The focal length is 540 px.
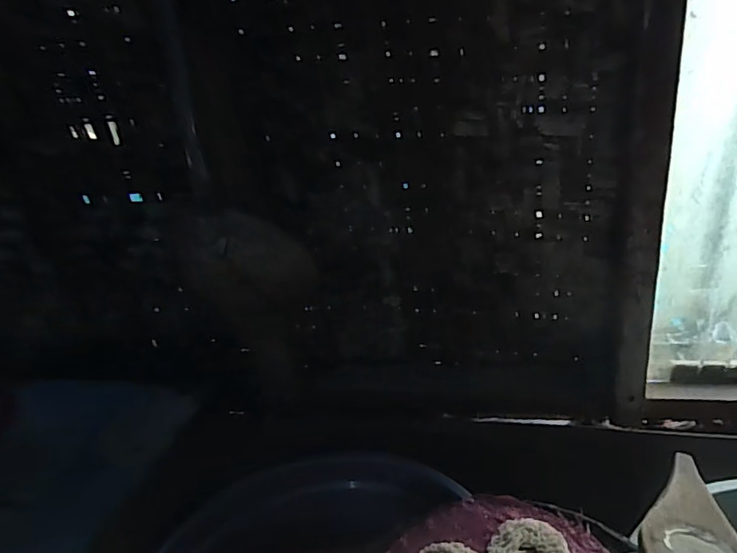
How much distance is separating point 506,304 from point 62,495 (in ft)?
2.184

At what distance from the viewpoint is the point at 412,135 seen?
2.503ft

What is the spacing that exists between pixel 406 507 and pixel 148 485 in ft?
0.988

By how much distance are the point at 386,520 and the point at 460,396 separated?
370mm

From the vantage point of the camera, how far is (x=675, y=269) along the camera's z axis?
207.3cm

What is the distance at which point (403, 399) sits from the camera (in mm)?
943

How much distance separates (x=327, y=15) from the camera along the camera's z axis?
73.0 cm

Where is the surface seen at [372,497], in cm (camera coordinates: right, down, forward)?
(0.6, 26.3, 63.0)

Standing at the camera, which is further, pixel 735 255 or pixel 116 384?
pixel 735 255

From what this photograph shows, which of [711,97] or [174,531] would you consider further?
[711,97]

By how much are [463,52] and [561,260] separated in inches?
12.43

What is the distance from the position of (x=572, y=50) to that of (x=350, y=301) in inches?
19.59

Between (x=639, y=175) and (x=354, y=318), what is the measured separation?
0.501 metres

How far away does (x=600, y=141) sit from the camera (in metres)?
0.697

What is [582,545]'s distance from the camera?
0.519m

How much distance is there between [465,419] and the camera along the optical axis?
36.92 inches

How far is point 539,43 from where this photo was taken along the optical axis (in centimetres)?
67.6

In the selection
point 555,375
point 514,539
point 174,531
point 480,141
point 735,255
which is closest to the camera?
point 514,539

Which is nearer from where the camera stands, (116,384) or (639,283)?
(639,283)

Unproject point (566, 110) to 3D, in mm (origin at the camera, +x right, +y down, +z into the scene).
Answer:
(256, -211, 693)

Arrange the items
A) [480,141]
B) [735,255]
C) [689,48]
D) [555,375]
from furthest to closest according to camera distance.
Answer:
1. [735,255]
2. [689,48]
3. [555,375]
4. [480,141]

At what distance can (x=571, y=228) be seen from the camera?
75.6cm

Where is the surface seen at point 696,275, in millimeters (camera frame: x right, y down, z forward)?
(1311, -5, 2052)
